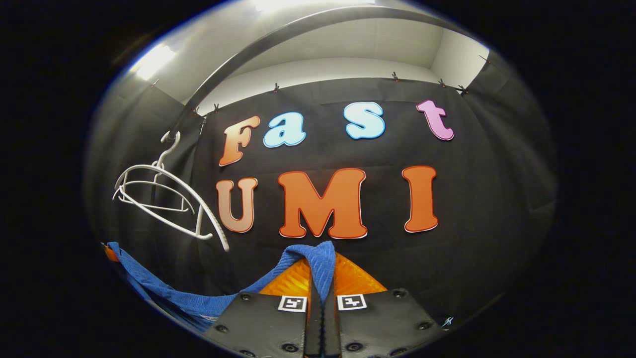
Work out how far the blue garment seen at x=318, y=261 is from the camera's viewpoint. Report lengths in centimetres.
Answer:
11.0 centimetres
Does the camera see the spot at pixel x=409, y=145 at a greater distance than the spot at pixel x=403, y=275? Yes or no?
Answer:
Yes
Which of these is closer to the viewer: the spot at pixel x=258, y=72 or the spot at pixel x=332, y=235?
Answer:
The spot at pixel x=332, y=235
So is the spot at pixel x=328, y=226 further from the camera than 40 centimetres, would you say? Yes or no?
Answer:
Yes
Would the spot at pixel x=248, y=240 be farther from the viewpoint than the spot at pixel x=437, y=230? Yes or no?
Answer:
Yes
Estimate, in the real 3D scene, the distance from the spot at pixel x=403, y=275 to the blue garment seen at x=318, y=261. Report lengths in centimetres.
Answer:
63.1 centimetres
